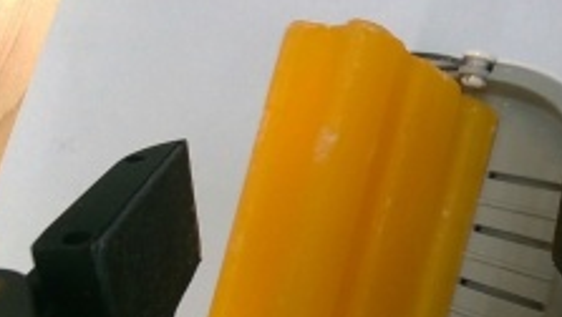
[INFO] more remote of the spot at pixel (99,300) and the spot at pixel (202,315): the spot at pixel (202,315)
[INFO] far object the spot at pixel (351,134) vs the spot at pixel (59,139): the spot at pixel (59,139)
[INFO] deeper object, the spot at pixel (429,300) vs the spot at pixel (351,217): the spot at pixel (429,300)
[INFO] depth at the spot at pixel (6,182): 0.261 meters
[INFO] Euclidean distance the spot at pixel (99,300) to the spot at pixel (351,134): 0.067 meters
